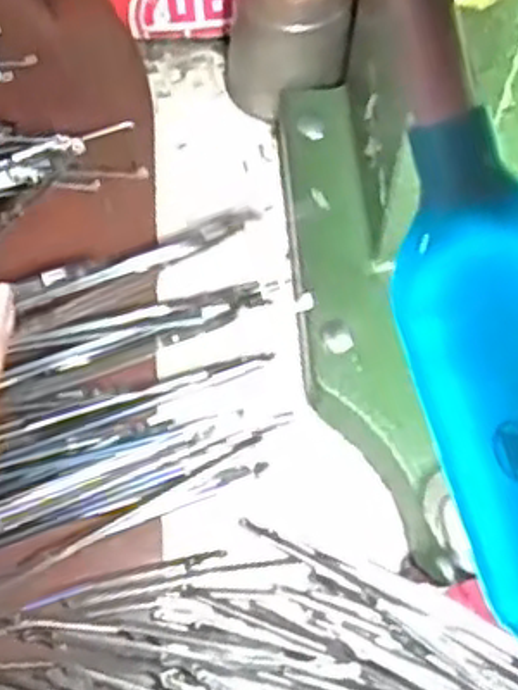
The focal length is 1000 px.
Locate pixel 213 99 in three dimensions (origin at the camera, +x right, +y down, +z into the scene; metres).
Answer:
(-0.022, -0.114, 0.466)

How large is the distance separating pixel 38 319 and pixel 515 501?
0.264 m

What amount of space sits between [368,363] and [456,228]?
23.4cm

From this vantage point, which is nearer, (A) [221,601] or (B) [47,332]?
(A) [221,601]

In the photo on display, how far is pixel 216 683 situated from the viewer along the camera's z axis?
1.039 ft

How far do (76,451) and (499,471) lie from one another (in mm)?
235

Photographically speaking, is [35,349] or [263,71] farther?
[263,71]

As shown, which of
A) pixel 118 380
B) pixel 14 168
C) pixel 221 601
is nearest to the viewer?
pixel 221 601

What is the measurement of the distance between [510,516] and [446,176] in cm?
5.1

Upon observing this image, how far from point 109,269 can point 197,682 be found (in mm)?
161

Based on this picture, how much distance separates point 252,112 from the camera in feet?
1.516

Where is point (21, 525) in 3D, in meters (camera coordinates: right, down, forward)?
(-0.083, 0.063, 0.345)

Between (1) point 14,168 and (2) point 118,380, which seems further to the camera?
(1) point 14,168

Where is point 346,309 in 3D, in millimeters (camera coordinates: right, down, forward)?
(32, -13, 375)

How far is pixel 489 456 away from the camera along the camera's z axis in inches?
5.68

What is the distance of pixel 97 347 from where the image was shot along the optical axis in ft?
1.244

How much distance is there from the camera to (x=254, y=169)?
0.442 m

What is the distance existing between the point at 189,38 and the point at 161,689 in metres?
0.306

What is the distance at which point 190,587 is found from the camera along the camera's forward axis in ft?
1.109

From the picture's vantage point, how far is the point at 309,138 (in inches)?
16.60

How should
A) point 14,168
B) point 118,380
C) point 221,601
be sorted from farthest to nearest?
point 14,168 → point 118,380 → point 221,601

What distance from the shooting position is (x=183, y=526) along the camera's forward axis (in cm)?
35.0

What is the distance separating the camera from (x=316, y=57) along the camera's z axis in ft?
1.440
